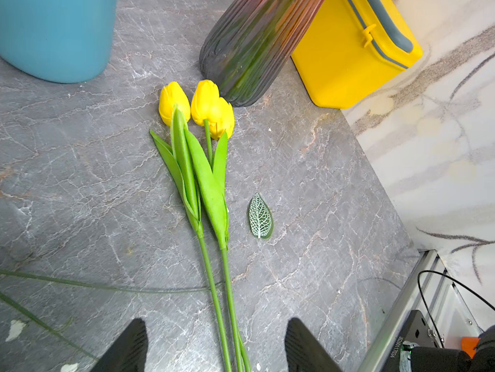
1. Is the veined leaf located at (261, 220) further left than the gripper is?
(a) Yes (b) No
b
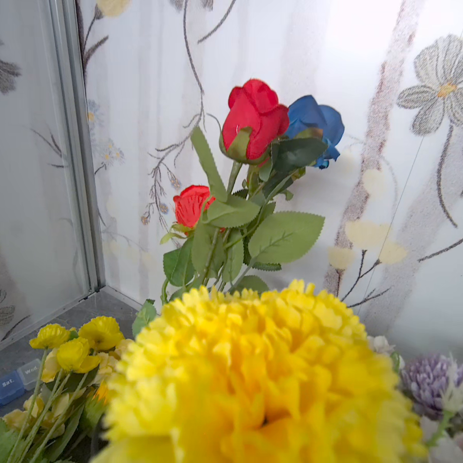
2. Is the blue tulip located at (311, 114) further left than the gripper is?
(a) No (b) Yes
a
